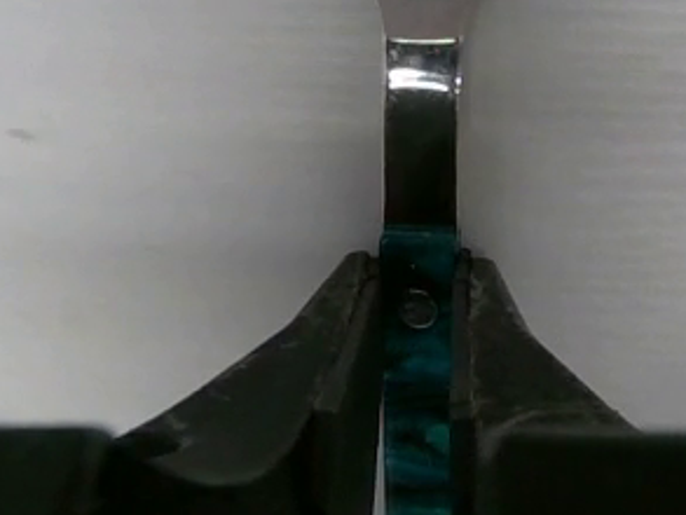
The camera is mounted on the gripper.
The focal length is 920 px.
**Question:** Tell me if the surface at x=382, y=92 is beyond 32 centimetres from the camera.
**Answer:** No.

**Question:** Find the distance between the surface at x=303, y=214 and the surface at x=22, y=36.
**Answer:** 5.1 centimetres.

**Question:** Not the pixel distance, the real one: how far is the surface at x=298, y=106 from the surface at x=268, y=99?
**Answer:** 0.5 centimetres.

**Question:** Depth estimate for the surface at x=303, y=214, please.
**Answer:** 15.1 centimetres.

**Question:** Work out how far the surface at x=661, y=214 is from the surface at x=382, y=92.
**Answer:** 4.8 centimetres.

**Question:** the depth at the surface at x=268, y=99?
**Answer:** 14.4 centimetres.

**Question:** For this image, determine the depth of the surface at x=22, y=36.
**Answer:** 14.6 centimetres.

